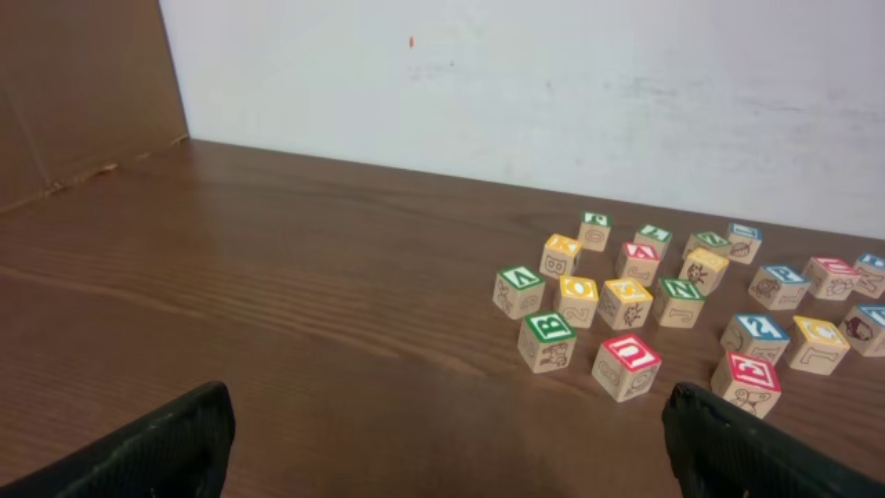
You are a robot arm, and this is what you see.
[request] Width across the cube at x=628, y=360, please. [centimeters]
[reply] Approximately 4.4 cm
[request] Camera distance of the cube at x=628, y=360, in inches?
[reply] Approximately 11.8 in
